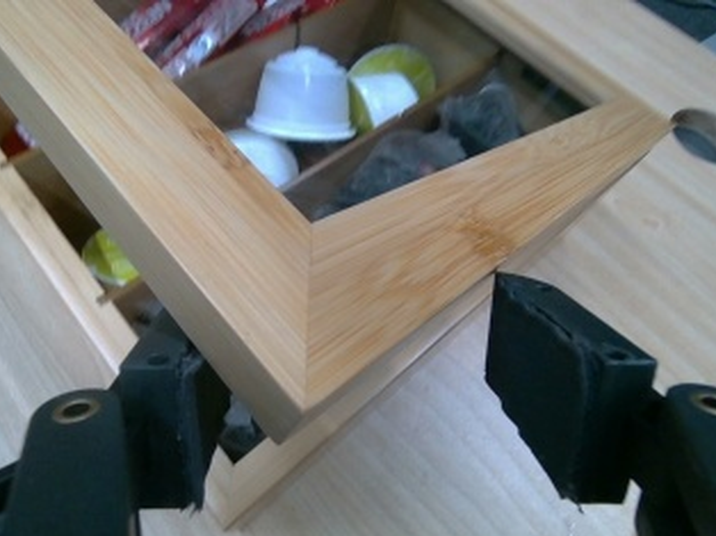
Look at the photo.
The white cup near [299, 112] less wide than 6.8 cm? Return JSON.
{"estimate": true}
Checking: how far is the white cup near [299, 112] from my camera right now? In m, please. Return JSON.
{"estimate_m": 0.216}
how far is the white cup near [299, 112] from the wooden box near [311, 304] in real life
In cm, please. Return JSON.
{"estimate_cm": 15.5}
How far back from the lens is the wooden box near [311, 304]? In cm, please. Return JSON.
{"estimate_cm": 8.1}
